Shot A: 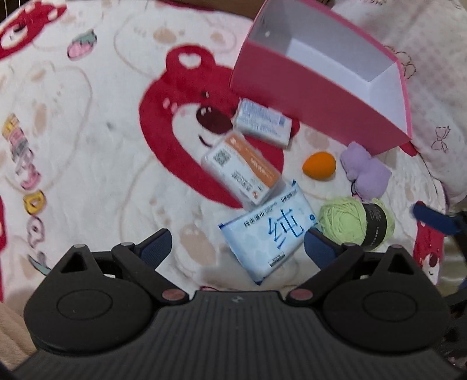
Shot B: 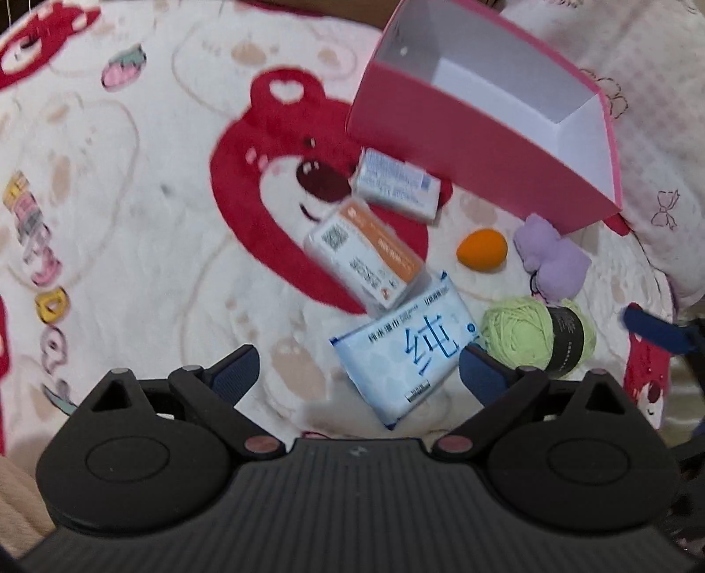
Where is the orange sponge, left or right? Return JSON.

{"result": "right"}

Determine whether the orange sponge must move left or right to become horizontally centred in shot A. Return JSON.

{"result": "left"}

